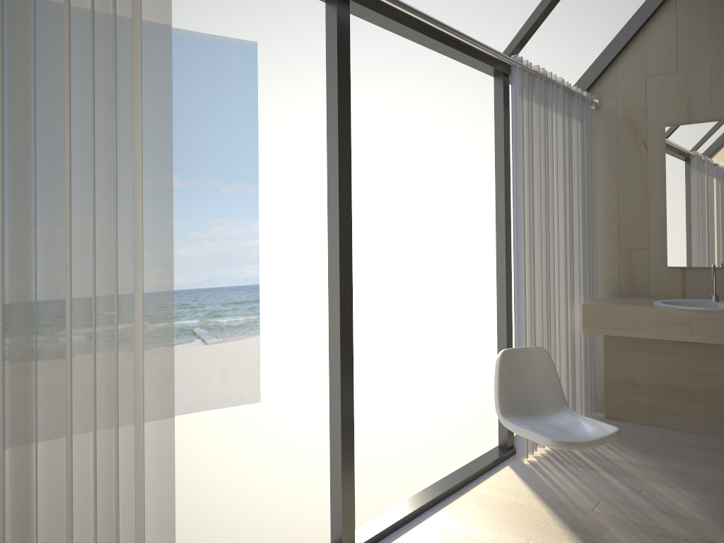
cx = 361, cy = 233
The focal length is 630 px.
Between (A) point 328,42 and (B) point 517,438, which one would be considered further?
(B) point 517,438

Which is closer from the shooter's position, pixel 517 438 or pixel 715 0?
pixel 517 438

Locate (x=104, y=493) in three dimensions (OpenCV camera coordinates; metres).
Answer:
(-0.59, 0.60, 1.44)

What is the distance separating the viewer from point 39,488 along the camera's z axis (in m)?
1.34

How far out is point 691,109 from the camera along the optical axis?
3.83m

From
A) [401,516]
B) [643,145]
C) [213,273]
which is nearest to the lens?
[401,516]

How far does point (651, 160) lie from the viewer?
3.97 m

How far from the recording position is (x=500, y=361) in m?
2.72

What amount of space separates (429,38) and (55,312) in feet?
6.55

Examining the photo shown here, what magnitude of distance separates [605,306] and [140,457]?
290 cm

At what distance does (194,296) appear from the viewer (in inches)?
506

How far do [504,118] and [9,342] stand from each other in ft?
8.80

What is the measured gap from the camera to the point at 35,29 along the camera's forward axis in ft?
4.44

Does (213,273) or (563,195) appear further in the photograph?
(213,273)

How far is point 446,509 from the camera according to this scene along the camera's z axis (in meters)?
2.69

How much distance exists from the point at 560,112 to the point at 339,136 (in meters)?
1.88

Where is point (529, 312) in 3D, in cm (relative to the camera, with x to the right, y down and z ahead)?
(88, 41, 328)

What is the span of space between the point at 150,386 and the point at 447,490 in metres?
1.73

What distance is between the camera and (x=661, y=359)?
12.5ft

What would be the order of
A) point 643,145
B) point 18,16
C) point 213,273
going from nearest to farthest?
point 18,16
point 643,145
point 213,273

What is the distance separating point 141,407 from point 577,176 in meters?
3.11

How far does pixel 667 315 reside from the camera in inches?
135

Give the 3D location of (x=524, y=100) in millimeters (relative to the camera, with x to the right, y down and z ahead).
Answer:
(857, -701, 3292)
